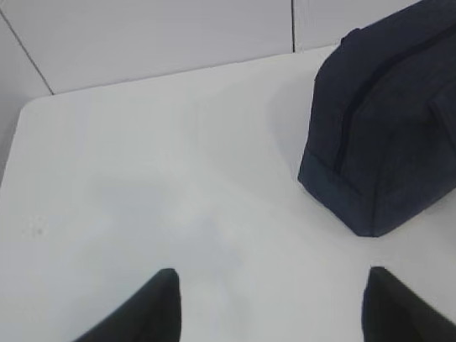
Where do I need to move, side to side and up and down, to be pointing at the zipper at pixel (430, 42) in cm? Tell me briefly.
It needs 13.5 cm right and 6.5 cm up.

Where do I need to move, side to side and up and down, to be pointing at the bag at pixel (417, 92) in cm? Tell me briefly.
It needs 11.9 cm right and 2.8 cm up.

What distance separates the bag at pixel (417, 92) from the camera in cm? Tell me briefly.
33.2 cm from the camera.

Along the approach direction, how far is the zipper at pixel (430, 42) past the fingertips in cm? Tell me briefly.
That'd be 27.2 cm.

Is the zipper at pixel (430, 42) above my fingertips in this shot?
Yes.

